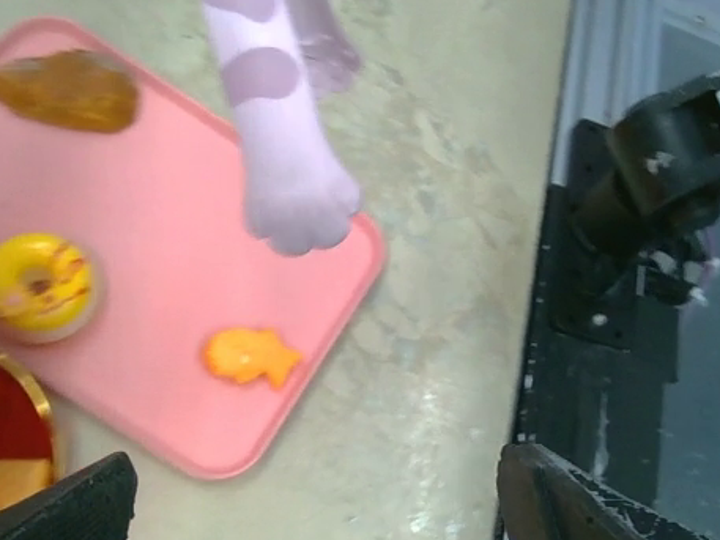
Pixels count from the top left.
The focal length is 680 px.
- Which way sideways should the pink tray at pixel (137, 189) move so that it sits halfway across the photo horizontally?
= right
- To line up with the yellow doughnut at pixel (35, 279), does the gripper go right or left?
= left
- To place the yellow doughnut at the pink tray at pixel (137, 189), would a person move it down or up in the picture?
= up
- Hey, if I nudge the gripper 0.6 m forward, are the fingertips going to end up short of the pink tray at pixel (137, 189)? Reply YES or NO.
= NO.
